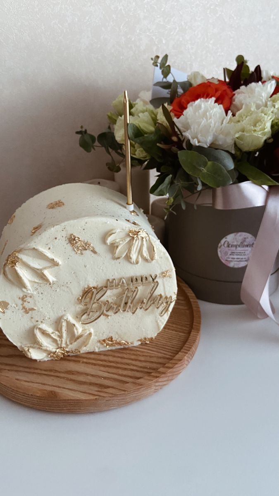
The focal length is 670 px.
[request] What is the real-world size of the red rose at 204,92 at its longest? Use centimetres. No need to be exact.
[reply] 7 cm.
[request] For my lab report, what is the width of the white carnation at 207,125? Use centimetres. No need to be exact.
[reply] 6 cm.
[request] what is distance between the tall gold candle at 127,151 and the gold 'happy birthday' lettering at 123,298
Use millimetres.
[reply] 166 mm.
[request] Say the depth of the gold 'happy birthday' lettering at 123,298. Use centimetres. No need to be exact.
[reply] 76 cm.
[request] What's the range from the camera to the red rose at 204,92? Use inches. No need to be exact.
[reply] 30 in.
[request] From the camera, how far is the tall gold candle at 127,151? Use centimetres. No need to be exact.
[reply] 75 cm.
